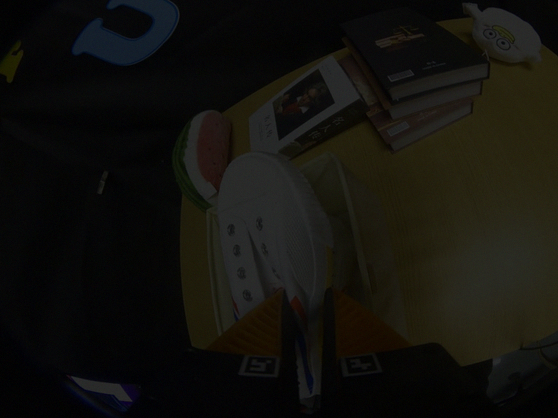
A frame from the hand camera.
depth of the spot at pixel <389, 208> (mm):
340
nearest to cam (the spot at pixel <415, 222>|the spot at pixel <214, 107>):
spot at pixel <415, 222>
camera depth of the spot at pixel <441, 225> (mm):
283
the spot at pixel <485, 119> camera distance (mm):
254
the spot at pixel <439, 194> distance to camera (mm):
294
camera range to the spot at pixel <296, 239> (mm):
141
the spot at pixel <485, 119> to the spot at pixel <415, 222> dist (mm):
243
